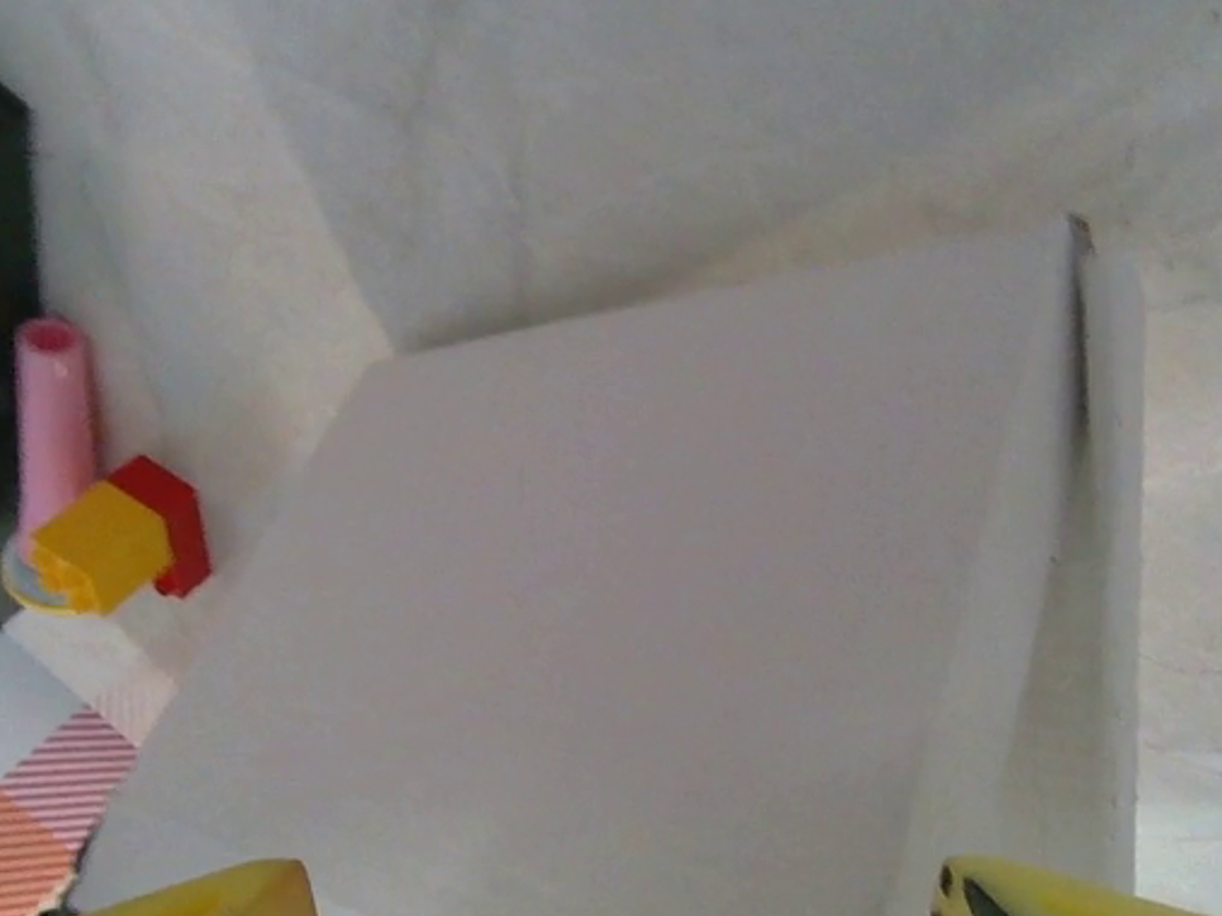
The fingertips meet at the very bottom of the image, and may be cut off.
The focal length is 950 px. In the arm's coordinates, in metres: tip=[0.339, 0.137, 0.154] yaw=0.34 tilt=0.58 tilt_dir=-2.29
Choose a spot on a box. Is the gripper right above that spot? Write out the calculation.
Box: at (666, 690)
Going straight down, the gripper lands at: (826, 557)
Gap right in the picture ≈ -0.015 m
Gap up in the picture ≈ -0.018 m
Picture right, in the arm's axes = (cos(yaw), sin(yaw)) = (cos(0.34), sin(0.34)) = (0.943, 0.333)
Picture up, in the arm's axes = (-sin(yaw), cos(yaw)) = (-0.333, 0.943)
Move = gap right × picture right + gap up × picture up = -0.015 × (0.943, 0.333) + (-0.018) × (-0.333, 0.943) = (-0.008, -0.022) m
New position = tip + move = (0.339, 0.137) + (-0.008, -0.022) = (0.331, 0.115) m
Distance to move = √((-0.008)² + (-0.022)²) = 0.023 m
Lined up (within 0.02 m)? 0.023 ≥ 0.02, so no
